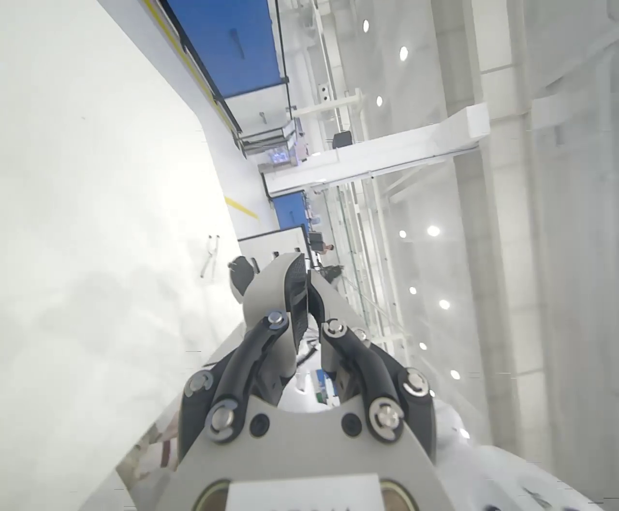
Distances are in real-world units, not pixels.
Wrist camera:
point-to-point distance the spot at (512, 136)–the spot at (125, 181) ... 12.2 feet
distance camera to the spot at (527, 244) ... 8.6 feet
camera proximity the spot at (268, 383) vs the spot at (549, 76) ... the spot at (268, 383)
